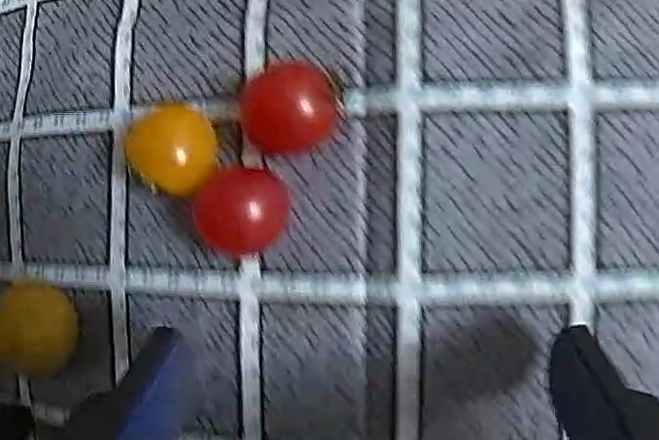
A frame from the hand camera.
To crop the red cherry tomato seen at (x=245, y=205) out of this picture while leaving the yellow fruit seen at (x=34, y=328) in, which edge, left or right, should the crop come from?
Answer: right
Pushing a blind up over this picture from the bottom, which disappears first: the yellow fruit seen at (x=34, y=328) or the red cherry tomato seen at (x=245, y=205)?
Answer: the yellow fruit
To slide the red cherry tomato seen at (x=245, y=205) toward the yellow fruit seen at (x=34, y=328), which way do I push it, left or right, from the camera's view?
Answer: left
